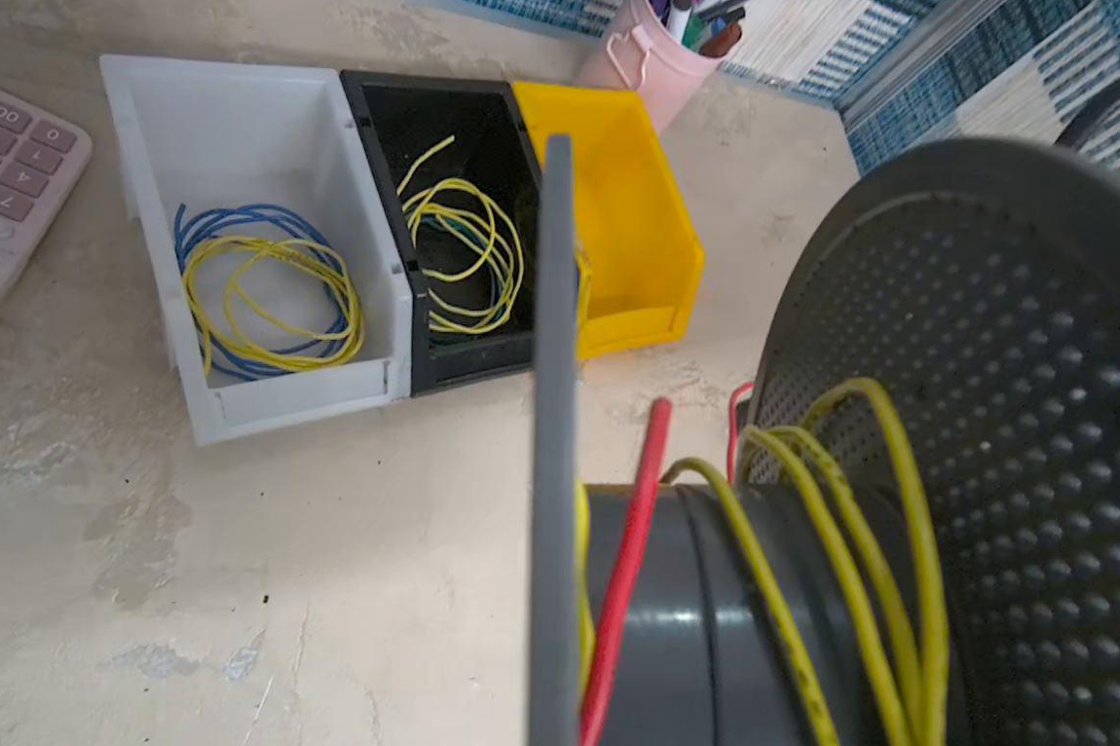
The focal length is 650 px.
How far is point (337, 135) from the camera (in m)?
0.386
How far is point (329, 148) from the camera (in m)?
0.398
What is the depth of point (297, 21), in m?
0.484
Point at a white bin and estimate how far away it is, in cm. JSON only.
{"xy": [229, 134], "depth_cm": 38.6}
